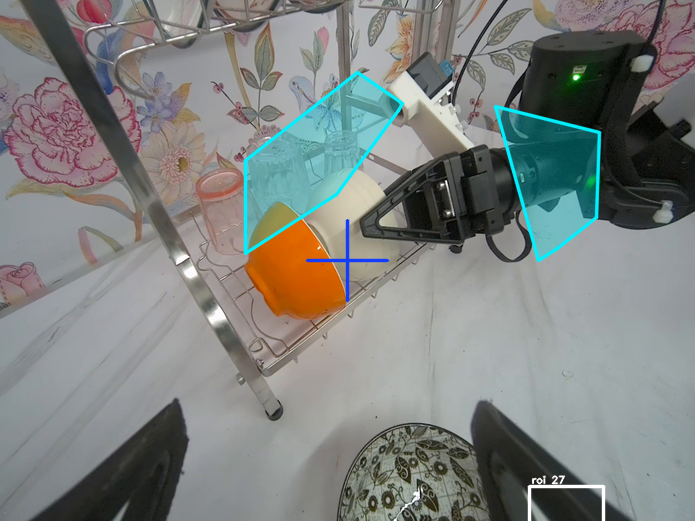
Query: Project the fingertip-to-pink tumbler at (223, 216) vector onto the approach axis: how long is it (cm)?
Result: 26.1cm
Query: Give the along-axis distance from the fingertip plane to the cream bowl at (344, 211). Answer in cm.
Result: 19.9cm
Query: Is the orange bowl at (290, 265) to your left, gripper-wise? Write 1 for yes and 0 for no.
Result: 1
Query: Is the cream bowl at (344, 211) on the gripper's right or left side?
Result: right
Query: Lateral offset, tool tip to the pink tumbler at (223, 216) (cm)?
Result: left: 11.7cm
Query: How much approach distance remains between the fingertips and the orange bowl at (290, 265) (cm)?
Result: 15.2cm
